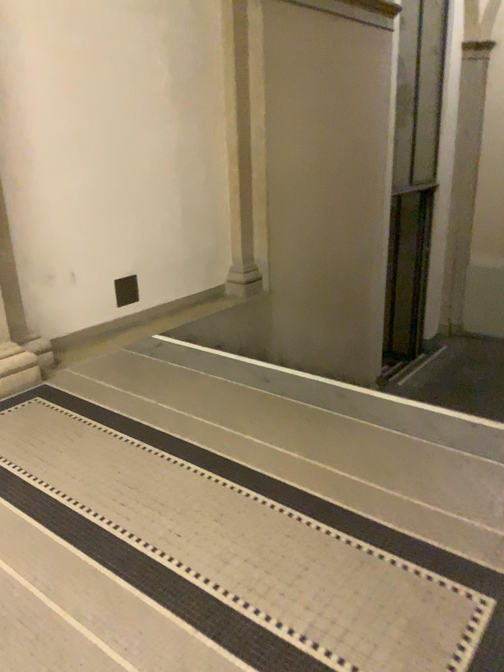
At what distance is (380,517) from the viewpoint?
1.99 m

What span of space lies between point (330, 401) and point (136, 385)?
109 centimetres

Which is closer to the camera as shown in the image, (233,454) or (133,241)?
(233,454)

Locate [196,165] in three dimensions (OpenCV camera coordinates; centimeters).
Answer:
(-43, -131, 445)

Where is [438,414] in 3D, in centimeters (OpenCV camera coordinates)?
(91, 42, 268)

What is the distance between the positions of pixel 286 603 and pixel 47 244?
269cm

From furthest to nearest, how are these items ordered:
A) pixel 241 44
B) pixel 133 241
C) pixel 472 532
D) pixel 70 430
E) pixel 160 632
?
pixel 241 44 > pixel 133 241 > pixel 70 430 > pixel 472 532 > pixel 160 632

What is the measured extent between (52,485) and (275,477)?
0.90 meters

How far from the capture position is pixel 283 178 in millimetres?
4895

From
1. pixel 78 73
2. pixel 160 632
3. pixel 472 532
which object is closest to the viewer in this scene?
pixel 160 632

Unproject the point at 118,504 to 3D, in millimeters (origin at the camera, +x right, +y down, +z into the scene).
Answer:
(-507, 670, 2117)

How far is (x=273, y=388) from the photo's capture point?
3.05 meters

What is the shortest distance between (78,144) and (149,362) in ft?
4.85

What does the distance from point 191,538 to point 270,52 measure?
3.95 m

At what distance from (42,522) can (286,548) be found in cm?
90

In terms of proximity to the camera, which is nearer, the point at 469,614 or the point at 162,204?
the point at 469,614

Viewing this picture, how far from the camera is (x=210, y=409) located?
2842 mm

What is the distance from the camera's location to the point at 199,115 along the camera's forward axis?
4.37 m

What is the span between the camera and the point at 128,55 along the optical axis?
3742 mm

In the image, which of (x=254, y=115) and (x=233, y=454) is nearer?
(x=233, y=454)

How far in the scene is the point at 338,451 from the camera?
7.95ft

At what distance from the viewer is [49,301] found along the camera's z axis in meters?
3.60

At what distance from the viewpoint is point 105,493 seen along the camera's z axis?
218 cm
